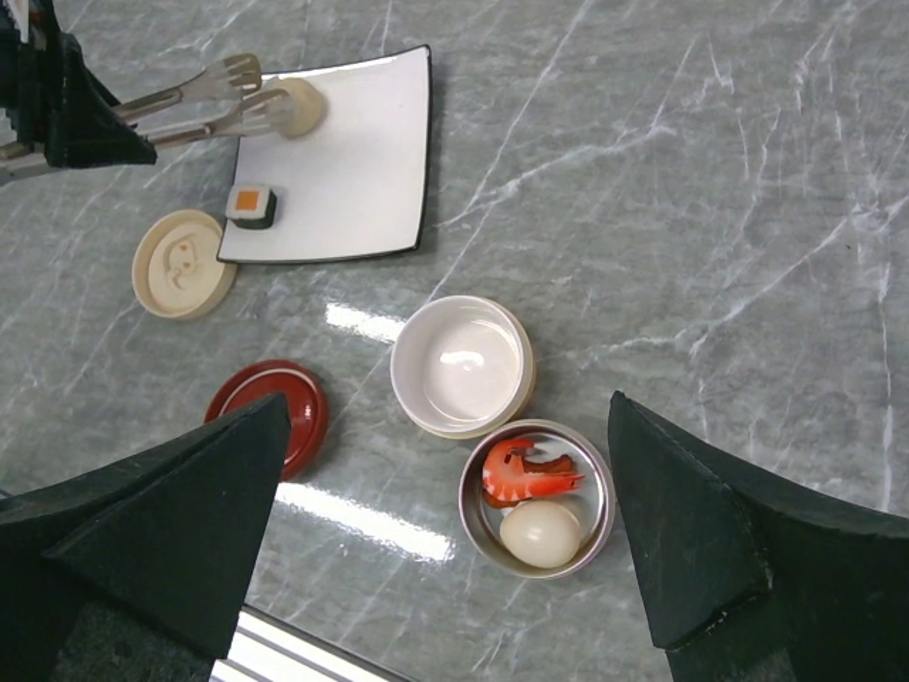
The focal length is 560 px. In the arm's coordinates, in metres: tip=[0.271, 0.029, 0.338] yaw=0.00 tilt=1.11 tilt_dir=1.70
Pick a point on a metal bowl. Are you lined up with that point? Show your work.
Metal bowl: at (591, 503)
Spot straight below the gripper: (565, 443)
Error right in the picture ~ 0.018 m
Error up in the picture ~ -0.046 m
Picture right, in the arm's axes = (cos(yaw), sin(yaw)) = (cos(0.00), sin(0.00)) = (1.000, 0.000)
Picture up, in the arm's axes = (-sin(yaw), cos(yaw)) = (0.000, 1.000)
Move = error right * picture right + error up * picture up = 0.018 * (1.000, 0.000) + (-0.046) * (0.000, 1.000) = (0.018, -0.046) m
Target = tip + move = (0.271, 0.029) + (0.018, -0.046) = (0.289, -0.017) m
Distance to move = sqrt(0.018**2 + (-0.046)**2) = 0.049 m
Lined up (within 0.02 m)? 0.049 >= 0.02, so no
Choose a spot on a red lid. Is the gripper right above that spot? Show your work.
Red lid: at (266, 377)
Spot straight below the gripper: (565, 443)
Error right in the picture ~ -0.278 m
Error up in the picture ~ 0.063 m
Picture right, in the arm's axes = (cos(yaw), sin(yaw)) = (cos(0.00), sin(0.00)) = (1.000, 0.000)
Picture up, in the arm's axes = (-sin(yaw), cos(yaw)) = (0.000, 1.000)
Move = error right * picture right + error up * picture up = -0.278 * (1.000, 0.000) + 0.063 * (0.000, 1.000) = (-0.278, 0.063) m
Target = tip + move = (0.271, 0.029) + (-0.278, 0.063) = (-0.007, 0.092) m
Distance to move = sqrt((-0.278)**2 + 0.063**2) = 0.285 m
Lined up (within 0.02 m)? 0.285 >= 0.02, so no
